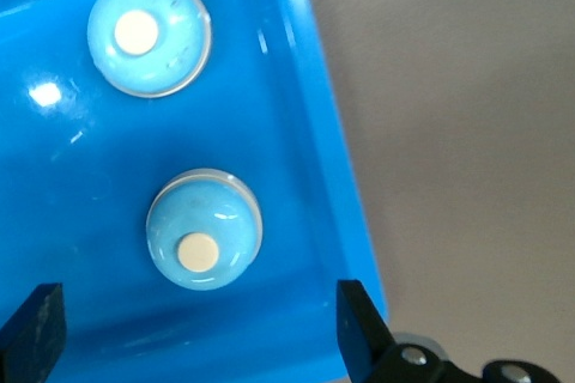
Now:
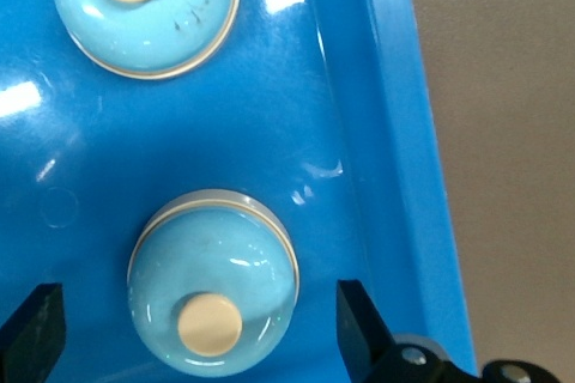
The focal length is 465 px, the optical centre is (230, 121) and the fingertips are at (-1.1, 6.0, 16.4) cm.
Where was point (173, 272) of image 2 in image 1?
[174, 222]
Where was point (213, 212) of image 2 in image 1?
[200, 183]
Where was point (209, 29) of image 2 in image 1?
[189, 64]
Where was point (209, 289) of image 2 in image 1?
[197, 230]
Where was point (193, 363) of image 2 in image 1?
[192, 280]
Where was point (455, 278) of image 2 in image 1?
[361, 218]
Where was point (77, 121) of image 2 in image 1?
[108, 126]
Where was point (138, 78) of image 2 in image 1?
[146, 97]
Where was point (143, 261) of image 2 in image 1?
[155, 217]
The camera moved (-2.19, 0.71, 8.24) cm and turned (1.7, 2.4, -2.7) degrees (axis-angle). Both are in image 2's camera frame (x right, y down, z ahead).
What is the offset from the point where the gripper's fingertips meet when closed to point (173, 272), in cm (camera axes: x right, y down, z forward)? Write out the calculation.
Same point in image 1: (174, 222)
Lens distortion: small
Corrected for the turn = (174, 222) rotated by (-1.7, -2.4, 2.7) degrees = (149, 234)
Parallax in y = 234 − 272 = -38 px
Pixels from centre = 234 − 121 = 113 px
Depth = (focal length × move down − pixels from centre × move ahead) / parallax = (465 × 0.71 − 113 × 8.24) / (-38) = (330.15 − 931.12) / (-38) = -600.97 / (-38) = 15.8 cm
Right of the camera = (x − centre x) × depth / focal length = (173 − 230) × 15.8 / 465 = -1.9 cm
Down from the camera = (y − centre y) × depth / focal length = (272 − 121) × 15.8 / 465 = 5.1 cm
From the fingertips = (right, down, depth) − fingertips = (-1.9, 5.1, 15.8) − (-1.1, 6.0, 16.4) = (-0.8, -0.9, -0.6) cm
Between the fingers? yes
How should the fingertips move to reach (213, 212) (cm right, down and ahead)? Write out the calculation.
Same point in image 1: (200, 183)
Lens distortion: small
Corrected for the turn = (200, 183) rotated by (-1.7, -2.4, 2.7) degrees = (177, 195)
Parallax in x = 177 − 213 = -36 px
Pixels from centre = 177 − 230 = -53 px
Depth = (focal length × move right − pixels from centre × move ahead) / parallax = (465 × (-2.19) − (-53) × 8.24) / (-36) = (-1018.35 − (-436.72)) / (-36) = -581.63 / (-36) = 16.2 cm
Right of the camera = (x − centre x) × depth / focal length = (213 − 230) × 16.2 / 465 = -0.6 cm
Down from the camera = (y − centre y) × depth / focal length = (212 − 121) × 16.2 / 465 = 3.2 cm
From the fingertips = (right, down, depth) − fingertips = (-0.6, 3.2, 16.2) − (-1.1, 6.0, 16.4) = (0.5, -2.8, -0.2) cm
Between the fingers? no
